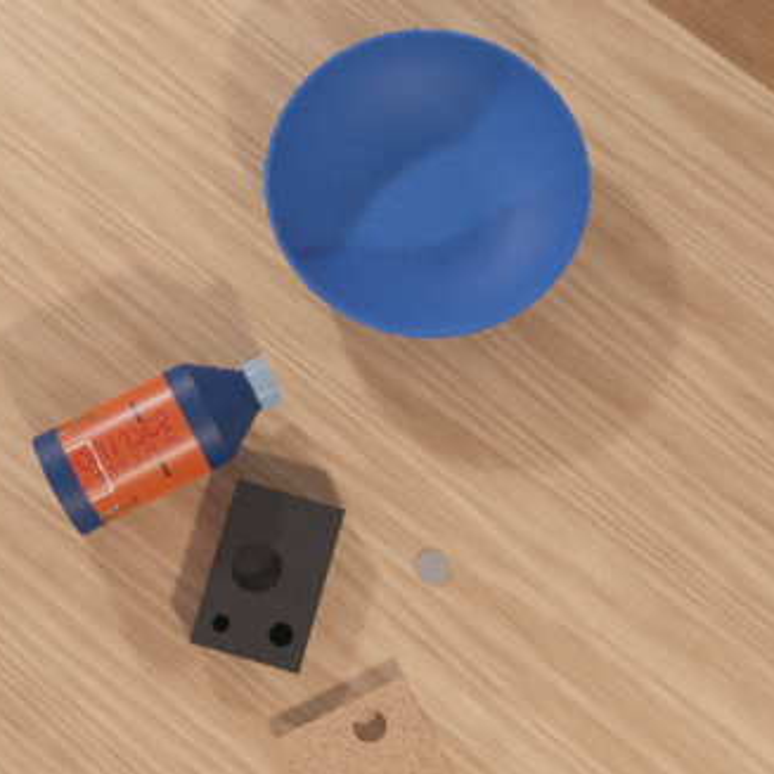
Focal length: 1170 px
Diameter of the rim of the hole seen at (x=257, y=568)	1 inch
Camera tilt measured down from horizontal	76°
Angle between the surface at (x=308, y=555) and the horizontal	0°
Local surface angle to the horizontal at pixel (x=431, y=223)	0°
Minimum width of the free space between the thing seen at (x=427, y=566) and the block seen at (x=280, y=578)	2 inches
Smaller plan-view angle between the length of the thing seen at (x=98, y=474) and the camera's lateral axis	28°
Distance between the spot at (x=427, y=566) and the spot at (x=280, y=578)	3 inches
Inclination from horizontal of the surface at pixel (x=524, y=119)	48°
